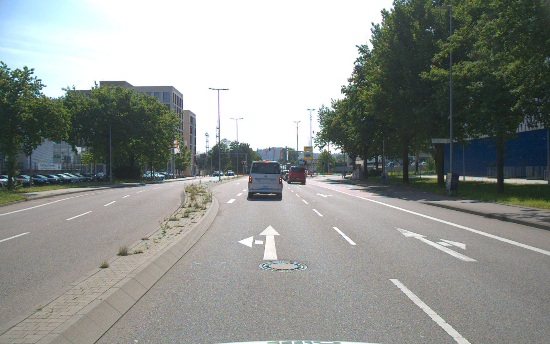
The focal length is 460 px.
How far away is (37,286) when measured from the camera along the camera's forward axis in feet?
20.2

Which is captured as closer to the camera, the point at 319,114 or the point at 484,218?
the point at 484,218

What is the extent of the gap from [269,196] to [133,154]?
149ft

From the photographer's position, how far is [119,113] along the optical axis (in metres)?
52.1

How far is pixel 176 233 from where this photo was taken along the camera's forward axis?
384 inches

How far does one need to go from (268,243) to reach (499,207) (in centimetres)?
1150

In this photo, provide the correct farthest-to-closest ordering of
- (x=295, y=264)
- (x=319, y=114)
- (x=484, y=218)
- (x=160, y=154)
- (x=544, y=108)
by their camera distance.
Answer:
(x=319, y=114) → (x=160, y=154) → (x=544, y=108) → (x=484, y=218) → (x=295, y=264)

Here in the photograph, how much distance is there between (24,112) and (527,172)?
48540mm

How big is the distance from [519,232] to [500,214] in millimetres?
3748

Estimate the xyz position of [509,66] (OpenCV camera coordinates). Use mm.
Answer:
(11449, -4886, 23006)

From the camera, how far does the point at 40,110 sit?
3525cm

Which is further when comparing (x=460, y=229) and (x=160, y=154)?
(x=160, y=154)

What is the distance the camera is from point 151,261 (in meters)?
6.80

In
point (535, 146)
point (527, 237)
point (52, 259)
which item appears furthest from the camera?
point (535, 146)

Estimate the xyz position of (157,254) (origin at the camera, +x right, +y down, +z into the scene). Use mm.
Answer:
(-1968, 1301, 7446)

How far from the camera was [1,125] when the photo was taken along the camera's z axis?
114 feet

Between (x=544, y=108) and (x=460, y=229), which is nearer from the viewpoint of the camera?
(x=460, y=229)

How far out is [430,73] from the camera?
2793 centimetres

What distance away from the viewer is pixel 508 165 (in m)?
54.2

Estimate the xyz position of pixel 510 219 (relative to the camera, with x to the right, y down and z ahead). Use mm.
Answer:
(7238, 1512, 14510)

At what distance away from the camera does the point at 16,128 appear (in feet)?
108

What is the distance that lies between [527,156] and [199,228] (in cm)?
4908

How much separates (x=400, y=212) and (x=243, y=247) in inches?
374
